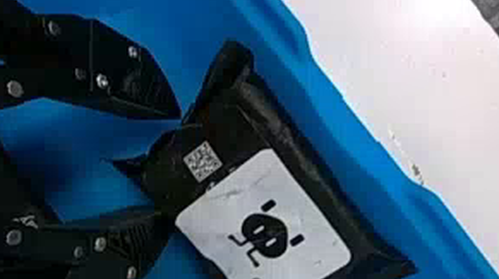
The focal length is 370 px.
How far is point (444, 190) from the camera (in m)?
0.254
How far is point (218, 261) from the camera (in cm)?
17.4
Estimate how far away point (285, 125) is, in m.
0.166
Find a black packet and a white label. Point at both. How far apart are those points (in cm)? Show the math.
Black packet: pixel (230, 173), depth ≈ 16.6 cm
White label: pixel (256, 226), depth ≈ 16.8 cm
Gap across the image ≈ 2.7 cm
Depth gap = 16.8 - 16.6 = 0.2 cm
Straight-line distance = √(gap across the image² + depth gap²) = √(2.7² + 0.2²) = 2.7 cm
